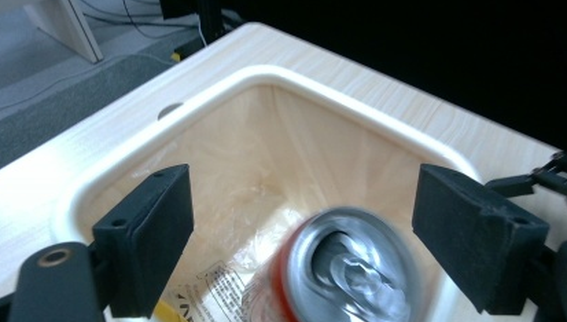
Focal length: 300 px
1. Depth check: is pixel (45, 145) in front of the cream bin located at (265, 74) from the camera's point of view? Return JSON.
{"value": false}
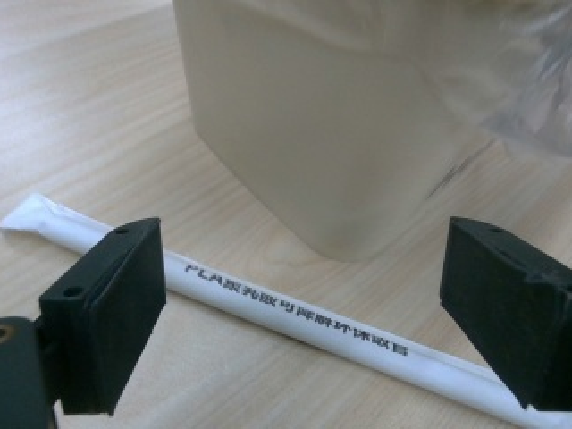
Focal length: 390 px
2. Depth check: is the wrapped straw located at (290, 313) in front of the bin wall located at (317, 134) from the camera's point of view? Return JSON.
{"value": false}
